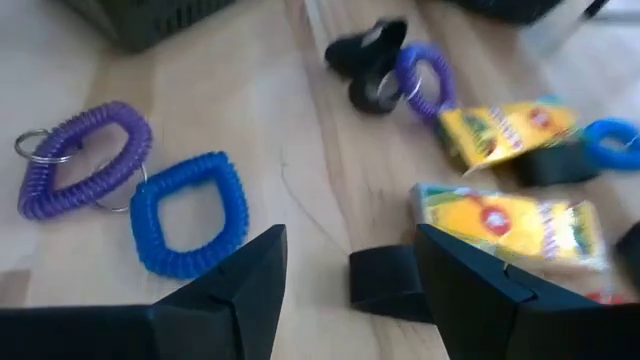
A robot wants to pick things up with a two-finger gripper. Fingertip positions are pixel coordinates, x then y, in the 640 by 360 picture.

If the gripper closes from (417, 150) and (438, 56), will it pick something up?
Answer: Yes

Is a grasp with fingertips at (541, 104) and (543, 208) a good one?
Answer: No

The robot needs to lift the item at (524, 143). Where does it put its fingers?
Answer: [[399, 140], [449, 64]]

